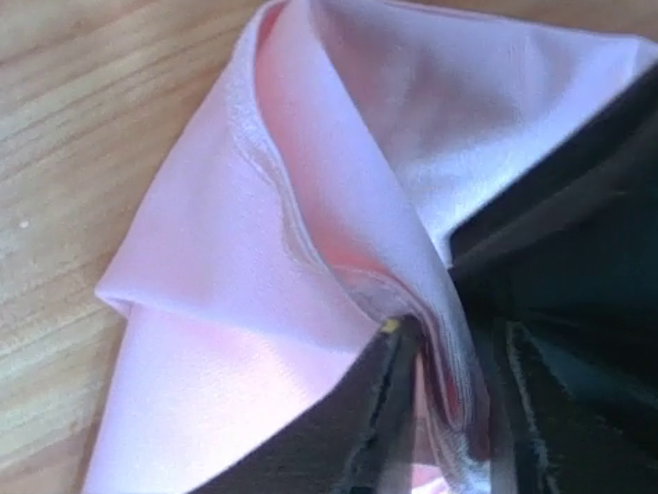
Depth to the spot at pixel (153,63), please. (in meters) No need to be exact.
0.19 meters.
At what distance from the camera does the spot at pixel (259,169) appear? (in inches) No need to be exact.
7 inches.
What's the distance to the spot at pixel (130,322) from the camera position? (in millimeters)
206 millimeters.
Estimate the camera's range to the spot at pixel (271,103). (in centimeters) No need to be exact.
17 centimeters.
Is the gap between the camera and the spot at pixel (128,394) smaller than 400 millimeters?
Yep.
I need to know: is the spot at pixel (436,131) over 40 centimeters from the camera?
Nope.
